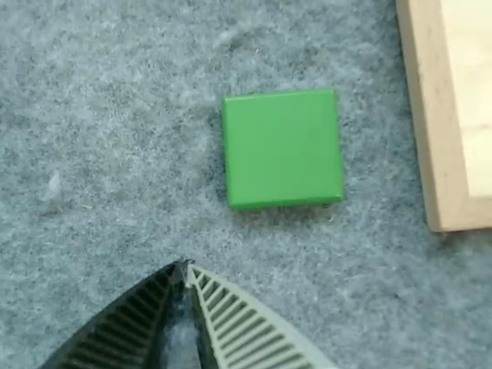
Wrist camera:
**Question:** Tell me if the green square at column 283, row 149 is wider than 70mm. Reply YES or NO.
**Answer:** NO

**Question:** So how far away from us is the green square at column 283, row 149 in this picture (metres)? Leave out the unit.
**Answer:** 0.122

